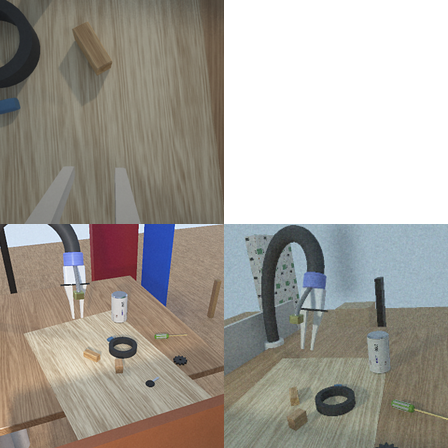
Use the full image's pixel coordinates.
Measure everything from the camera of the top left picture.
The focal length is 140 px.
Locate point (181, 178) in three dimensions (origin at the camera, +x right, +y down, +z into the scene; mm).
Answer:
(100, 95, 200)

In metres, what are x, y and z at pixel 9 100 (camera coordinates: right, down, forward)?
(-0.123, -0.014, 0.170)

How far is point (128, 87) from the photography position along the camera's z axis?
0.199 m

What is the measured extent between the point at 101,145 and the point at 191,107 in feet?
0.472

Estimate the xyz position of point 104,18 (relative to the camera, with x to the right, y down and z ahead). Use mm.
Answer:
(-10, -134, 202)

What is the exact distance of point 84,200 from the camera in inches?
7.24

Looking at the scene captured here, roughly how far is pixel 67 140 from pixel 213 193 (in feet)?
0.734

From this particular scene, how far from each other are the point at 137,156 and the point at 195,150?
88mm

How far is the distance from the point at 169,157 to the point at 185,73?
12.7cm

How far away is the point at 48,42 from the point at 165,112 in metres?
0.191

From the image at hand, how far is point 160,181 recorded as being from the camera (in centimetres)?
19.6

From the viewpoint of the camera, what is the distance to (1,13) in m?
0.171

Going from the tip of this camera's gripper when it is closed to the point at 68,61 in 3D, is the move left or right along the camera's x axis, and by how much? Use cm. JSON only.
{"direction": "left", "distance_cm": 4.8}

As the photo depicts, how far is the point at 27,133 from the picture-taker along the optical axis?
0.181m

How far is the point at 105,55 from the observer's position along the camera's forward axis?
173mm

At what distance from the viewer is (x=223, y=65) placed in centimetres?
21.9

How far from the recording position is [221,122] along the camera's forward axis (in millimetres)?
213

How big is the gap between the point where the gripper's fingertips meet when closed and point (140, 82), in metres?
0.147

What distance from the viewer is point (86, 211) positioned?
0.602 feet

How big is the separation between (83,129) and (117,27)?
0.504ft
